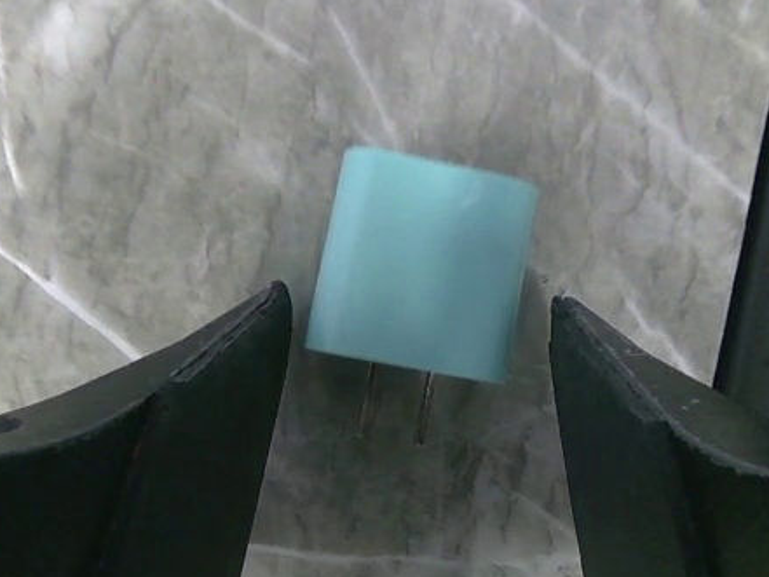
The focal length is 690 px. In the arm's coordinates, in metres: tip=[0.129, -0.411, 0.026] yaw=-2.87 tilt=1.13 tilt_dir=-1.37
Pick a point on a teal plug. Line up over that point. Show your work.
Teal plug: at (422, 262)
Where the gripper would land: (418, 308)
Error right in the picture: about 0.000 m
Error up in the picture: about 0.007 m
Picture right, in the arm's axes = (cos(yaw), sin(yaw)) = (cos(-2.87), sin(-2.87)) = (-0.963, -0.268)
Picture up, in the arm's axes = (-sin(yaw), cos(yaw)) = (0.268, -0.963)
Move = error right * picture right + error up * picture up = 0.000 * (-0.963, -0.268) + 0.007 * (0.268, -0.963) = (0.002, -0.007) m
New position = tip + move = (0.129, -0.411) + (0.002, -0.007) = (0.131, -0.418) m
Distance to move = sqrt(0.002^2 + (-0.007)^2) = 0.007 m
Lined up to begin with (within 0.02 m)? 0.007 < 0.02, so yes
